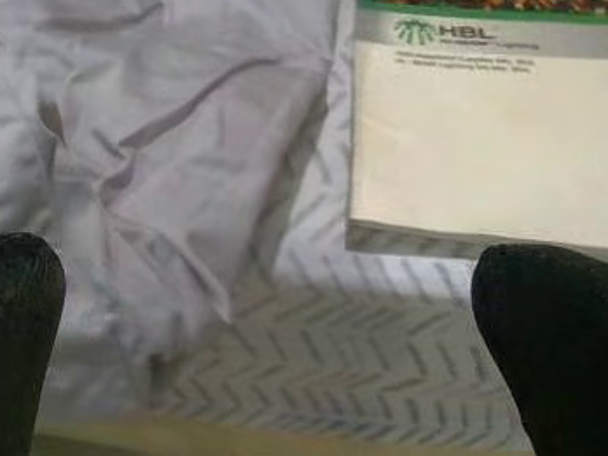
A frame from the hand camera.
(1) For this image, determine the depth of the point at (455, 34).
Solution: 46.7cm
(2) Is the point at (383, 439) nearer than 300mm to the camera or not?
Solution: no
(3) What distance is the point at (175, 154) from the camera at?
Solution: 39.8cm
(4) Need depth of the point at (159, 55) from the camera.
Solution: 44.1cm
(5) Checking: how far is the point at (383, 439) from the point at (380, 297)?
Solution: 16.5cm
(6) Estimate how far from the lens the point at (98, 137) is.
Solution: 40.2cm
